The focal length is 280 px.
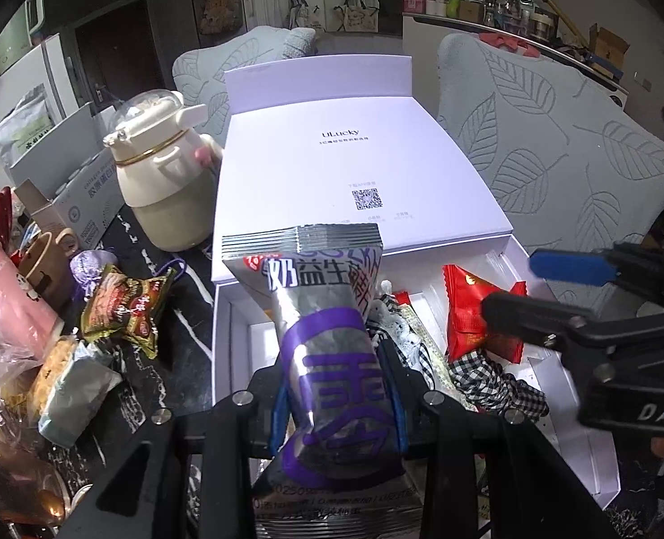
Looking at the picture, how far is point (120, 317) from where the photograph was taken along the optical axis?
0.580 feet

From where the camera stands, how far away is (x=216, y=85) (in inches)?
16.28

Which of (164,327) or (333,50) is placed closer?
(164,327)

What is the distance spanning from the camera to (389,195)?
195mm

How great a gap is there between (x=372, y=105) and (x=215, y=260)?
0.781ft

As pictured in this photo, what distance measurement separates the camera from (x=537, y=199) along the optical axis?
319mm

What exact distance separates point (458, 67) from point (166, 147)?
1.302 feet

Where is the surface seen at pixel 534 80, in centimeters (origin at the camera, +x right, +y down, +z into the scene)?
(30.6, -29.1, 25.8)

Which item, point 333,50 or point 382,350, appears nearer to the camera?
point 382,350

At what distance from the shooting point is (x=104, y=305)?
17.7 cm

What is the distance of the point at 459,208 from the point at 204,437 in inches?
8.23

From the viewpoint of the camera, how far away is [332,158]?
0.217 meters

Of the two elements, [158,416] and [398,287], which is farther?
[398,287]

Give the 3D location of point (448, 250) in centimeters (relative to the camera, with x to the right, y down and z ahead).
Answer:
(8.2, -1.4, 18.1)

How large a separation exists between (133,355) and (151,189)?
0.488ft

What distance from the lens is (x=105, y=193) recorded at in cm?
30.2

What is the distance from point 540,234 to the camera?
0.330 m

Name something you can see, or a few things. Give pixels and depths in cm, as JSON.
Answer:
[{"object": "silver-purple pouch", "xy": [332, 348], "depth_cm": 7.9}, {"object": "kettle", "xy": [161, 182], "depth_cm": 19.4}, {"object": "open white box", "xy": [229, 330], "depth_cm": 16.4}, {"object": "cluttered dark bench", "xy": [184, 357], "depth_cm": 19.5}]
